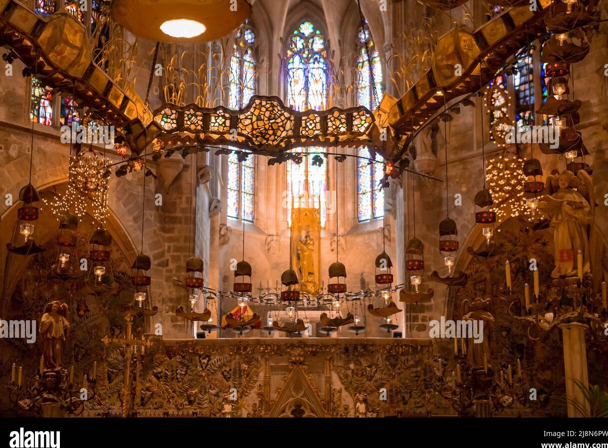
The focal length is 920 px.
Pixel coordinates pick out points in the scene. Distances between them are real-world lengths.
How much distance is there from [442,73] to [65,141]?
10127 millimetres

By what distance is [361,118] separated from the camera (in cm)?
1048

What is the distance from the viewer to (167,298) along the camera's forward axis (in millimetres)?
19235

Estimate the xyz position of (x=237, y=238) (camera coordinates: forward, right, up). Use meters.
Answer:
(25.56, -1.85, -0.39)

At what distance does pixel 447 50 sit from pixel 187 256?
1165 cm

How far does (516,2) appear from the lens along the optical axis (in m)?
7.99

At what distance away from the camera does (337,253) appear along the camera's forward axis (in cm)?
2432

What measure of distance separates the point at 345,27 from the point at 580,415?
2032 cm

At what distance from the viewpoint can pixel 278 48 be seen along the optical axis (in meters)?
27.0

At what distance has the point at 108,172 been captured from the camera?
11.4m

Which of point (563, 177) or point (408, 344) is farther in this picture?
point (408, 344)

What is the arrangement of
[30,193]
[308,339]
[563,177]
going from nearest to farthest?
[563,177], [30,193], [308,339]

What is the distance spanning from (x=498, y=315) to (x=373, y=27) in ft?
27.8

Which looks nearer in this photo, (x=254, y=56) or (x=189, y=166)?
(x=189, y=166)

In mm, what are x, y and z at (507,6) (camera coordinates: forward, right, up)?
(8426, 1864, 1992)

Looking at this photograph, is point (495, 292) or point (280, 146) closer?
point (280, 146)

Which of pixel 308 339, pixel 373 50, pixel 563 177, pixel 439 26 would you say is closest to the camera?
pixel 563 177

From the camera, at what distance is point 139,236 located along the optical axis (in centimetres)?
1955

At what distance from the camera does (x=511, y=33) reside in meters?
8.50

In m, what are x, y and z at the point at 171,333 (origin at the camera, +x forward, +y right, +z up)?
(18.88, -2.71, -2.23)

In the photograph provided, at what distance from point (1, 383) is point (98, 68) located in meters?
11.6

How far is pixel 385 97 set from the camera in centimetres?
1047

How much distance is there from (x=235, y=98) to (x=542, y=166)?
10.4m
